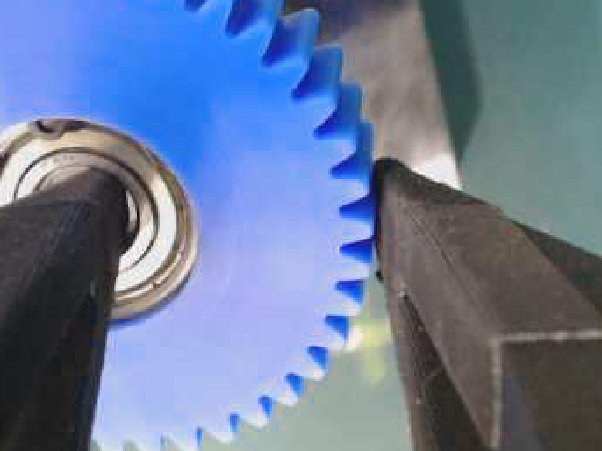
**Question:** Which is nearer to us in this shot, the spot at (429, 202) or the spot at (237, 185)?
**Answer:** spot at (429, 202)

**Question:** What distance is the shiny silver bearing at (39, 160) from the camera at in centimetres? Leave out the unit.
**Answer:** 16

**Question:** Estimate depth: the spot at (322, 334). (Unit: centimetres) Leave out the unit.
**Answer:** 16

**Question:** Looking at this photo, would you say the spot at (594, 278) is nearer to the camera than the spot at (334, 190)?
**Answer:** Yep.

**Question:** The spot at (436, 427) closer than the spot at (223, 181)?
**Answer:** Yep.

